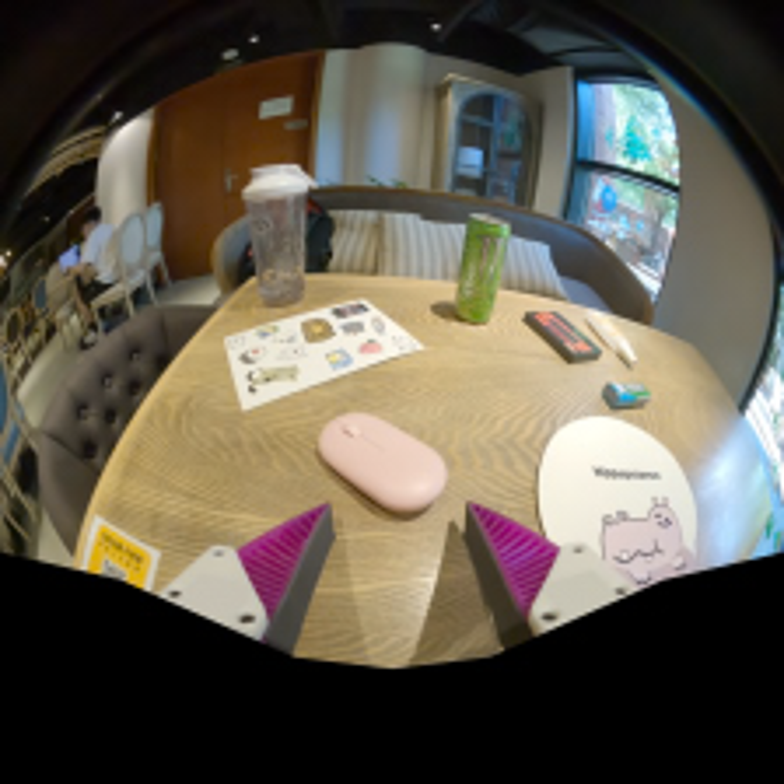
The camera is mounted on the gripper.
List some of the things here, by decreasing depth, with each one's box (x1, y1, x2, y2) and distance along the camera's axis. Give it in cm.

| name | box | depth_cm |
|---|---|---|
| striped pillow | [329, 210, 378, 273] | 117.5 |
| striped pillow | [378, 214, 570, 301] | 105.6 |
| green can | [455, 214, 511, 326] | 33.8 |
| sticker sheet | [224, 301, 424, 410] | 32.4 |
| clear plastic tumbler | [242, 164, 315, 308] | 31.1 |
| pink computer mouse | [318, 413, 448, 514] | 21.8 |

